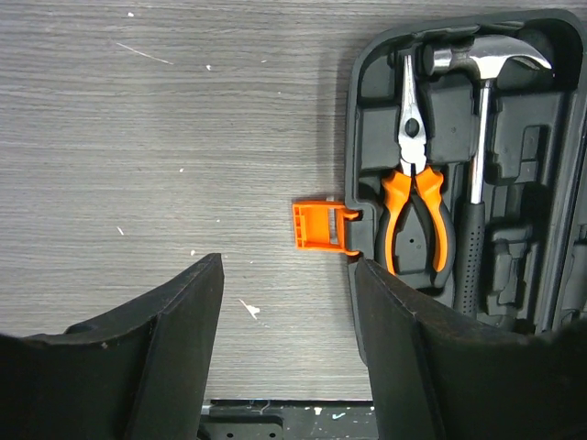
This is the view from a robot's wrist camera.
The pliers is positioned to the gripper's right.
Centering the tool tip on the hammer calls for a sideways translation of 12 cm right.
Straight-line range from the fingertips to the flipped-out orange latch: 12 cm.
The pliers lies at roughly 23 cm from the camera.
